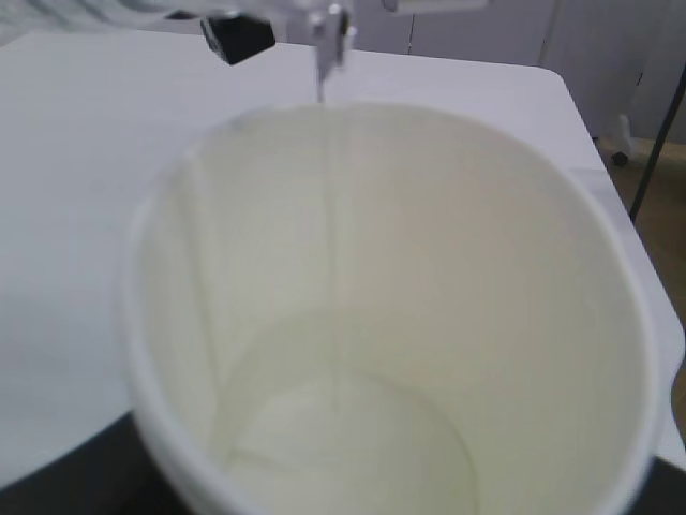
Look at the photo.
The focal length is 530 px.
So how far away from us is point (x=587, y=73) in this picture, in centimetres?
It's about 153.6 centimetres away.

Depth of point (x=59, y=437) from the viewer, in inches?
8.4 inches or so.

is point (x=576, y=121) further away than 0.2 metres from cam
Yes

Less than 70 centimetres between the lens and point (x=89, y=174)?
Yes

